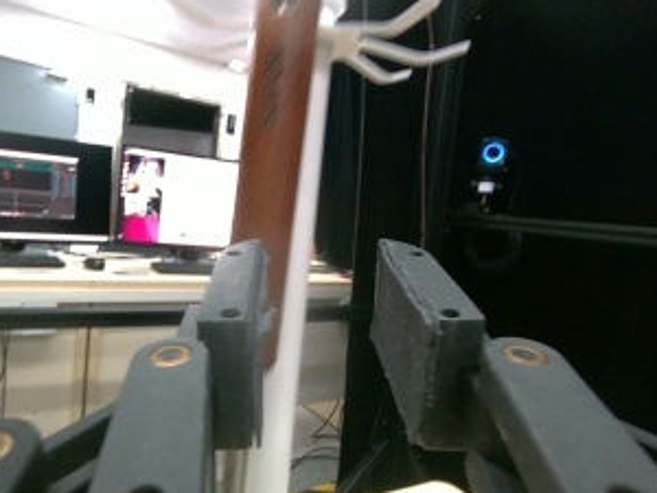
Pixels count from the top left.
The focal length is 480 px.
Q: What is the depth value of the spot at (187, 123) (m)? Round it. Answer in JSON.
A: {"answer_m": 4.63}
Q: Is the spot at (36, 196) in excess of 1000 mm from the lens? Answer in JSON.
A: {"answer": true}
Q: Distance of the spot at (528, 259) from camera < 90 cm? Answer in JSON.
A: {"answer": false}
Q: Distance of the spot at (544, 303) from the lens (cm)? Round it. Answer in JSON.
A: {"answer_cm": 133}
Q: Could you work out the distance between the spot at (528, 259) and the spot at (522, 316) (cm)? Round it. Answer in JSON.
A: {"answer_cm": 16}
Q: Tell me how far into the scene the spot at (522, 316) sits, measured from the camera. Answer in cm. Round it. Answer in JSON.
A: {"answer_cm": 138}
